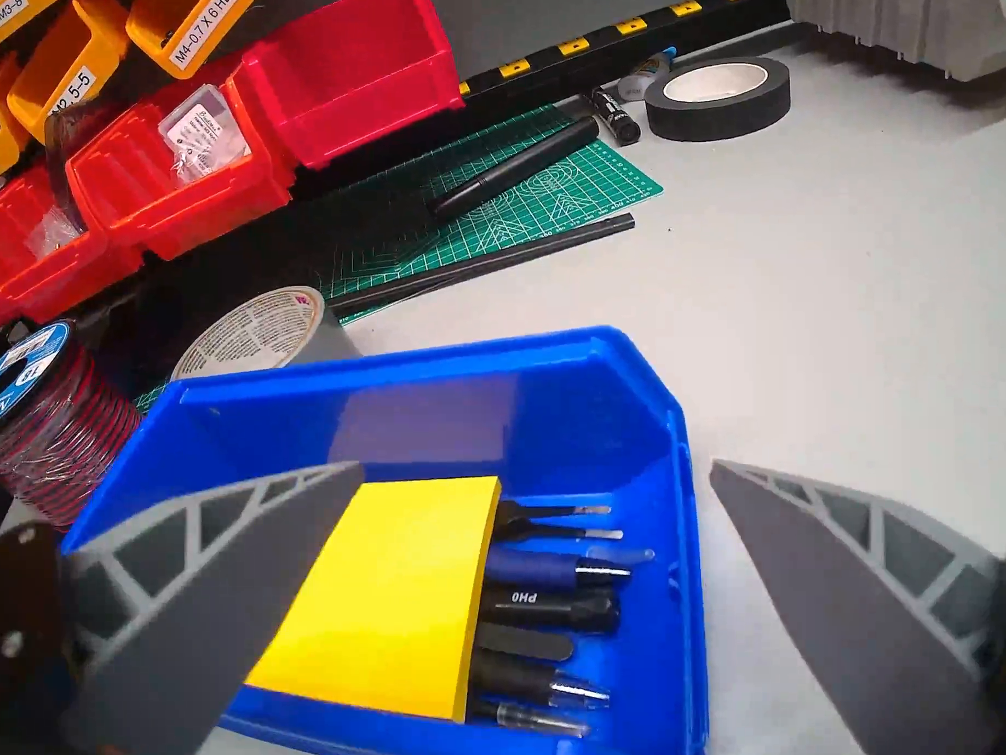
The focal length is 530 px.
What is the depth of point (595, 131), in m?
0.426
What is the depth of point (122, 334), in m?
0.378
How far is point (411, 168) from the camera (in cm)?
51.0
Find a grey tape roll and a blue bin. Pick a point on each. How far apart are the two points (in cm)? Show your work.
Grey tape roll: at (736, 95), depth: about 36.3 cm
Blue bin: at (565, 416), depth: about 16.4 cm
Offset across the image: about 23.3 cm
Depth offset = 36.3 - 16.4 = 19.9 cm
Straight-line distance = sqrt(offset across the image^2 + depth offset^2) = sqrt(23.3^2 + 19.9^2) = 30.6 cm
